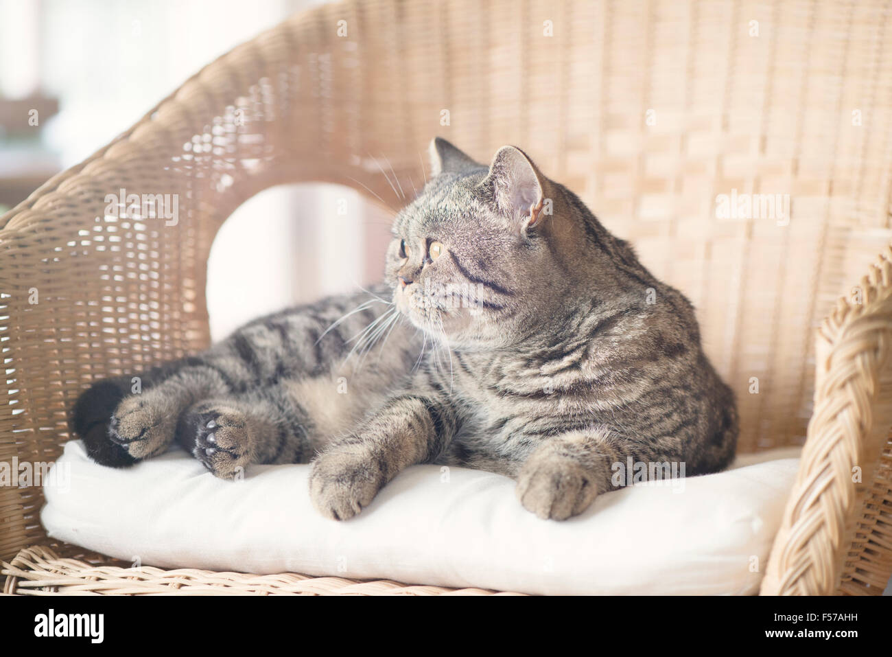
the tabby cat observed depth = 64.9 centimetres.
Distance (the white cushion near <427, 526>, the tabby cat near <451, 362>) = 15.9 centimetres.
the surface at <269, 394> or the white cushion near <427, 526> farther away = The surface at <269, 394>.
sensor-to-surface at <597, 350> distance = 58.5 centimetres.
